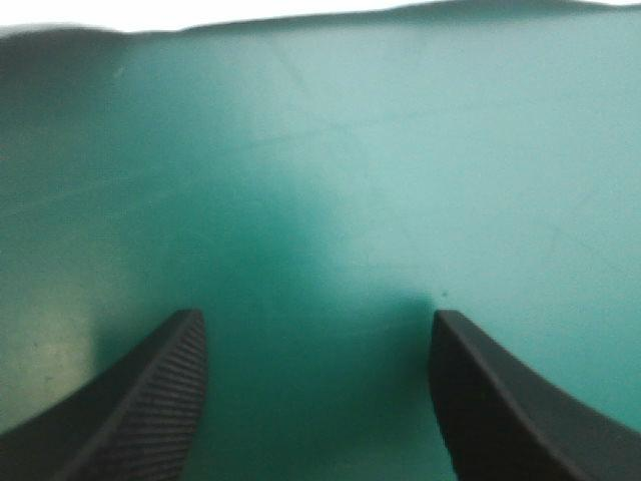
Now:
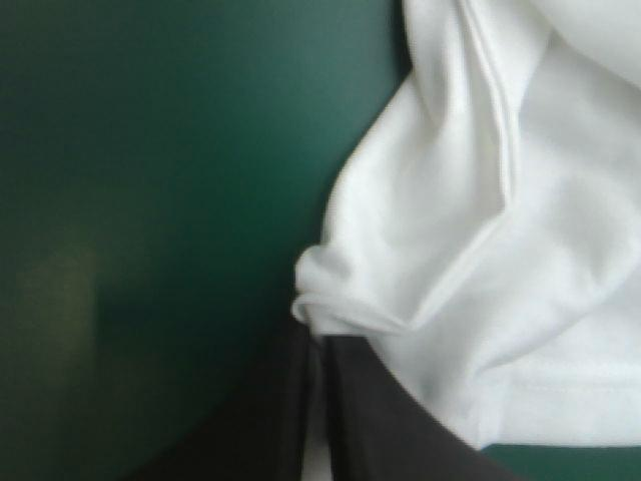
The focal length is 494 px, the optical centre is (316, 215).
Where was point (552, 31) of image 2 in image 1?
out of view
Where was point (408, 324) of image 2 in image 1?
out of view
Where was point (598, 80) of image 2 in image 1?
out of view
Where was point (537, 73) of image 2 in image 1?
out of view
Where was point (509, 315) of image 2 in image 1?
out of view
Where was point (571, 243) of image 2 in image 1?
out of view
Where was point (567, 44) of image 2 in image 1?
out of view
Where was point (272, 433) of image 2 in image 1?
on the gripper
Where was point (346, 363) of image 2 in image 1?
on the gripper
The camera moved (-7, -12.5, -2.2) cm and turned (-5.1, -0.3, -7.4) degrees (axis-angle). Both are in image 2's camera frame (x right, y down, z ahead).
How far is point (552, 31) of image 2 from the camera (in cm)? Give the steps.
Same point in image 1: out of view, so can't triangulate
Estimated depth ≈ 11.5 cm
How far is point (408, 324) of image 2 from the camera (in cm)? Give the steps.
Same point in image 1: out of view, so can't triangulate
Estimated depth ≈ 11.5 cm
